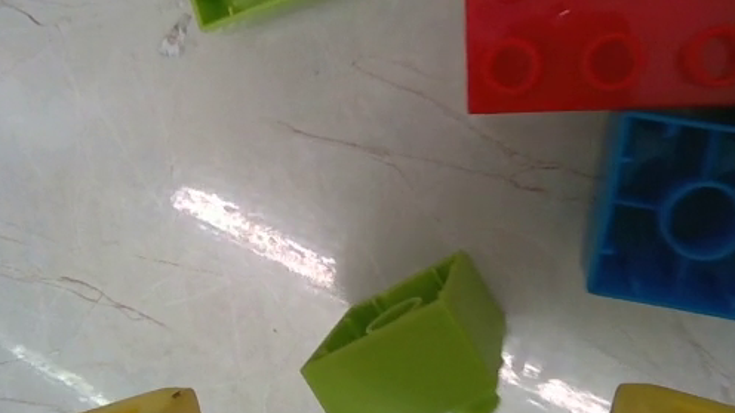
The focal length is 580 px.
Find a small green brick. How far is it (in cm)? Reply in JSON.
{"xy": [405, 353], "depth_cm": 10.2}
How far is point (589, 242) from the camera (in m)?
0.11
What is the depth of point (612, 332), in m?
0.12
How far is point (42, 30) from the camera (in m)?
0.14
